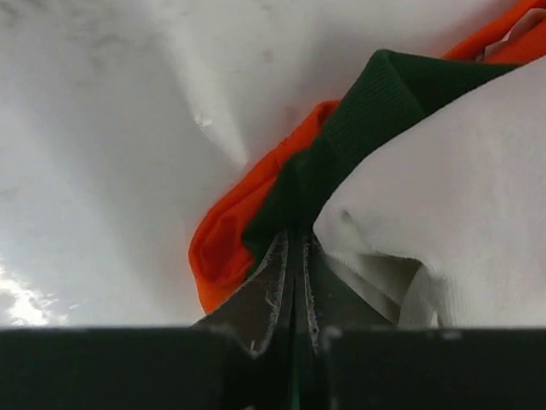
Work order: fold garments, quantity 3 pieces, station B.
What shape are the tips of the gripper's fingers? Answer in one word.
Pointed

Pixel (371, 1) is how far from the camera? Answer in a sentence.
It's 5.5 inches away.

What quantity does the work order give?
3 pieces

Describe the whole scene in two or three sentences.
A gripper with dark, pointed fingers reaches in from the bottom of the view towards some layered fabric in orange, dark green and white. The fabric lies on a pale, glossy surface that reflects some light. The tips of the gripper are at or very near the cloth.

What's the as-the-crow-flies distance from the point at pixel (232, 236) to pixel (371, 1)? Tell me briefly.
Best guess: 3.3 inches.

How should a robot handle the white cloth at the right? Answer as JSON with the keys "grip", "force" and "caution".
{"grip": "pinch a loose fold or edge", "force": "gentle", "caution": "lift slowly so that the layers beside it aren't dragged along"}

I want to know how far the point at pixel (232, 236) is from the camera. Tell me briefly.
Somewhere near 5.7 inches.

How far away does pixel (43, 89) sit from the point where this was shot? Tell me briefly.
Estimated at 4.6 inches.

